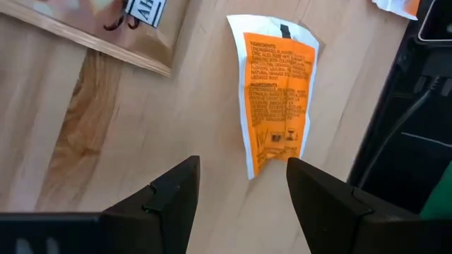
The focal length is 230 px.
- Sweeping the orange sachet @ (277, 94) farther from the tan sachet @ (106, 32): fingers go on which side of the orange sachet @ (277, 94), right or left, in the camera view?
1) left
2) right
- 1
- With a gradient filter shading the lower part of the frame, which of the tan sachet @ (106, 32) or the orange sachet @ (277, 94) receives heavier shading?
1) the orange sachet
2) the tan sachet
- 1
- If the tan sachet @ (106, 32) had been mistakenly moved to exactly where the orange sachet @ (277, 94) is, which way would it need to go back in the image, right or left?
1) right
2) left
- 2
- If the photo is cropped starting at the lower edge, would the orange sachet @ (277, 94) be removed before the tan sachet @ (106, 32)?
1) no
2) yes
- 2
